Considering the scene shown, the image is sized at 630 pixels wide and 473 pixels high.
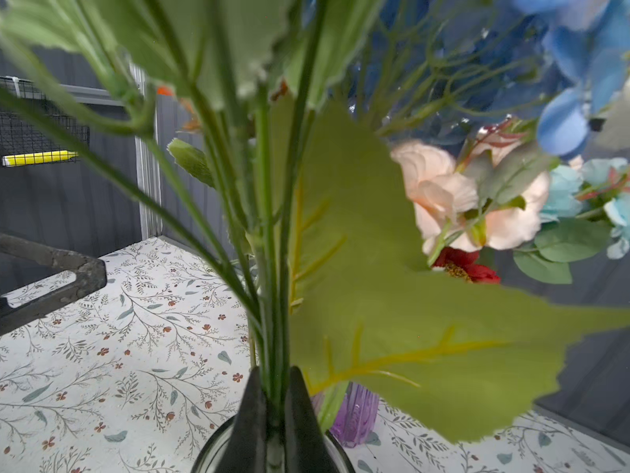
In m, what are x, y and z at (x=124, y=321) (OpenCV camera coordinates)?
(-0.374, 0.157, 0.474)

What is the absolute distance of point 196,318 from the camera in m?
0.525

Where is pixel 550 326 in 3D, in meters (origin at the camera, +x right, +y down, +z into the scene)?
(0.064, 0.023, 0.085)

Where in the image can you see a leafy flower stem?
(273, 295)

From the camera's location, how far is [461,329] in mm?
97

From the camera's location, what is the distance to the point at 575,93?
0.360 ft

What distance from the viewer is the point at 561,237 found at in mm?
256

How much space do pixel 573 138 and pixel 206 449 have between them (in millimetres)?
225

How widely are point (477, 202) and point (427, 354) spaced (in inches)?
4.06

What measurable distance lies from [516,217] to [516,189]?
2.7 cm

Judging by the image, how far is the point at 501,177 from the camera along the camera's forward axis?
169mm

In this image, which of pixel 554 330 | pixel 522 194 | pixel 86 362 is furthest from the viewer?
pixel 86 362

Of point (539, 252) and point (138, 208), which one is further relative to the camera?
point (138, 208)

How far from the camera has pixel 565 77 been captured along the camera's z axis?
11.8cm

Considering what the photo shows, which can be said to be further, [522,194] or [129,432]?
[129,432]

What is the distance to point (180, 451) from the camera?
326mm

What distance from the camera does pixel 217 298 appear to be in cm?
59.1

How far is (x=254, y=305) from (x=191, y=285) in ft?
1.987
